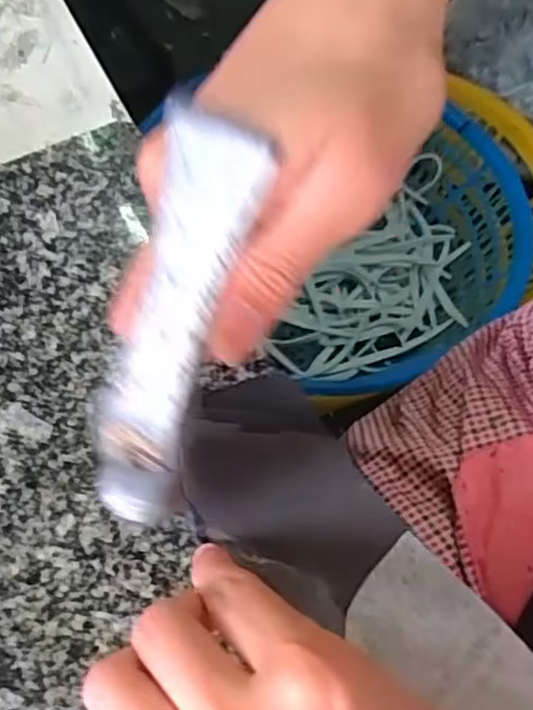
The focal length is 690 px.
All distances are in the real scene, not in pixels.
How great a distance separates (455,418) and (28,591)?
0.284 meters

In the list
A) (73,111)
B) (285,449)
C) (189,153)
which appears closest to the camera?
(189,153)

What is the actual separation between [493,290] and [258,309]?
0.895m

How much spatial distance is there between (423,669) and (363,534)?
0.052 m

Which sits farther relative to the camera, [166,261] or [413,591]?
[413,591]

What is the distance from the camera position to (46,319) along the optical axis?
0.287m

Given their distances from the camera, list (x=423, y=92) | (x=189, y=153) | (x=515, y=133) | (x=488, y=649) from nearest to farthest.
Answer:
(x=189, y=153) → (x=423, y=92) → (x=488, y=649) → (x=515, y=133)

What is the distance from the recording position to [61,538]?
24.9 cm

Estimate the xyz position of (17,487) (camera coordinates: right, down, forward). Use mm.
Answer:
(-98, 52, 254)

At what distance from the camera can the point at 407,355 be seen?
967 millimetres

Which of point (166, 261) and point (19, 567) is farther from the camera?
point (19, 567)

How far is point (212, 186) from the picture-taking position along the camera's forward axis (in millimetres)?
140

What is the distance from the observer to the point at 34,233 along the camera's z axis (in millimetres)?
304

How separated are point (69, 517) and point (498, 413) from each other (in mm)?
267

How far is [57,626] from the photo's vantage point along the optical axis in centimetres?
23.5

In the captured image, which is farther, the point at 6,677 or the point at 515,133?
the point at 515,133

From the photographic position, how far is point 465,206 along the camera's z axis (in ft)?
3.517

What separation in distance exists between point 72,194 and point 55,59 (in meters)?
0.100

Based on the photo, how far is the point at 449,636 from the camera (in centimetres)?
23.9

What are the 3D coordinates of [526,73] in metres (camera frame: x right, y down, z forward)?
(0.391, -0.427, 1.193)

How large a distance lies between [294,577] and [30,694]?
0.342 feet

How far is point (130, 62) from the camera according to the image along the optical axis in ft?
4.470

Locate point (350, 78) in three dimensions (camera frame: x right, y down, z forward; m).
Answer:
(0.020, -0.071, 0.195)
